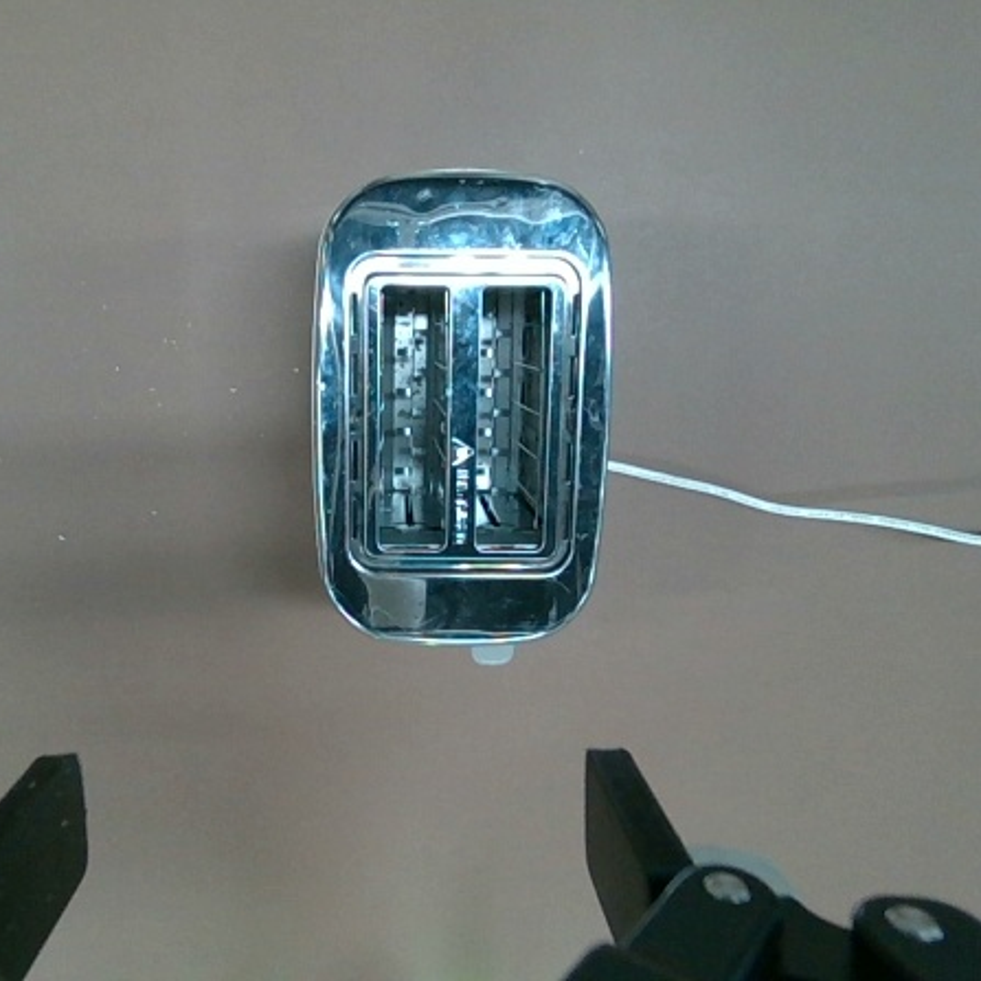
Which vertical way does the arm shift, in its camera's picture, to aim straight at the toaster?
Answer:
Up
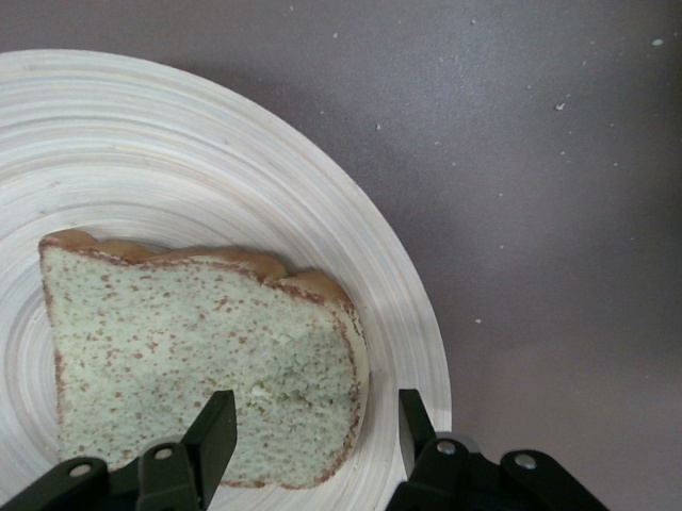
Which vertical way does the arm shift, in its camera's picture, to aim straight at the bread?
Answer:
Up
